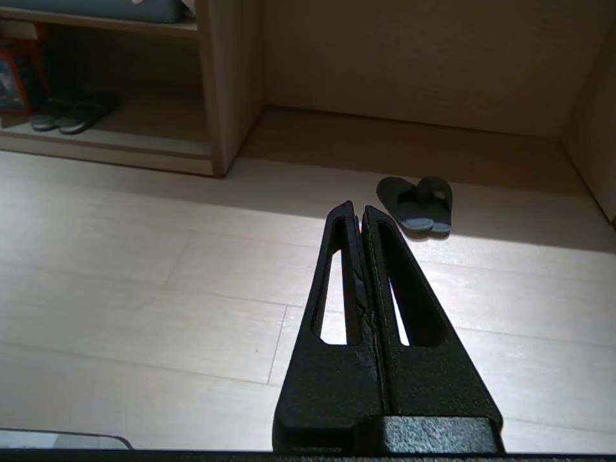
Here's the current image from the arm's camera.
Input: Along the viewing direction, how far away is the spot at pixel [222, 225]?
Output: 113.3 cm
Input: The spot at pixel [40, 41] closer than the spot at pixel [420, 223]?
Output: no
Input: Give me the depth of the spot at pixel [491, 227].
Output: 116.4 cm
Input: The spot at pixel [592, 242] nearer to the lens than the spot at pixel [303, 66]?
Output: yes
Input: What depth does the camera see the spot at pixel [533, 378] at?
Output: 81.1 cm
Input: What is the distance between the spot at pixel [491, 227] and the spot at pixel [533, 378], measured point to point?
Output: 47.5 cm
